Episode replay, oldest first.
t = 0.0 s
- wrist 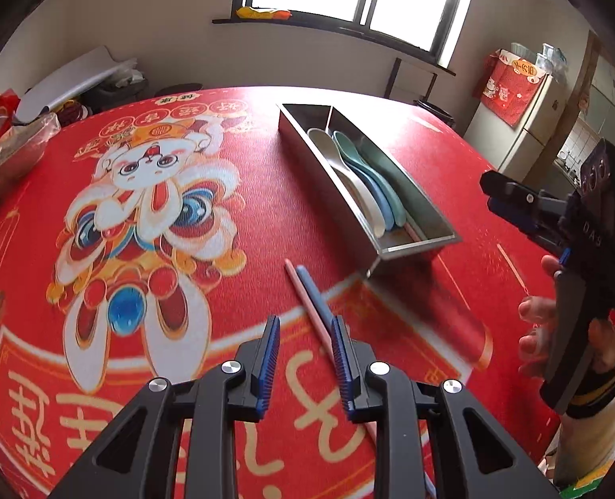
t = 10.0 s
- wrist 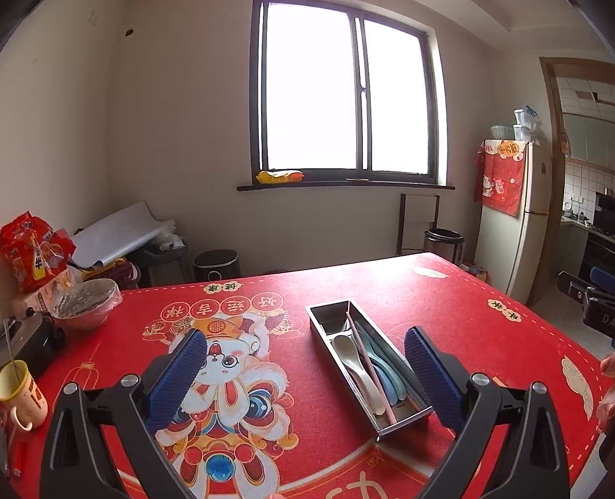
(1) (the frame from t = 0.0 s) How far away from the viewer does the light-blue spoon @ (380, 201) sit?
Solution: The distance from the camera to the light-blue spoon @ (380, 201) is 230 mm.
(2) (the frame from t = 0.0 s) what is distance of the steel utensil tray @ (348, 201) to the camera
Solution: The range from the camera to the steel utensil tray @ (348, 201) is 184 mm.
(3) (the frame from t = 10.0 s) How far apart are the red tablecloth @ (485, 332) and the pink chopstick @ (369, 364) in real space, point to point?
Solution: The distance from the red tablecloth @ (485, 332) to the pink chopstick @ (369, 364) is 281 mm.
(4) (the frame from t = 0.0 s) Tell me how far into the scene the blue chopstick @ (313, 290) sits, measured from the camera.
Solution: The blue chopstick @ (313, 290) sits 169 mm from the camera.
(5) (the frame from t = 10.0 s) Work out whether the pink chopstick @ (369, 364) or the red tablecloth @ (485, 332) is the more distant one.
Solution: Between the red tablecloth @ (485, 332) and the pink chopstick @ (369, 364), the one that lies farther from the camera is the red tablecloth.
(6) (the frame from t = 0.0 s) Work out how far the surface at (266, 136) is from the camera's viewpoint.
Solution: The distance from the camera to the surface at (266, 136) comes out to 312 mm.
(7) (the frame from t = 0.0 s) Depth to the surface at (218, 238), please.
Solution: From the lens, the surface at (218, 238) is about 192 mm away.
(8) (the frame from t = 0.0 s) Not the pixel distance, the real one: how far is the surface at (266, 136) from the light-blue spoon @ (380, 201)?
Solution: Between the surface at (266, 136) and the light-blue spoon @ (380, 201), the distance is 185 mm.
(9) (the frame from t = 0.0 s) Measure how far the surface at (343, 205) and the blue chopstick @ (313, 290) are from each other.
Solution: The distance separating the surface at (343, 205) and the blue chopstick @ (313, 290) is roughly 75 mm.
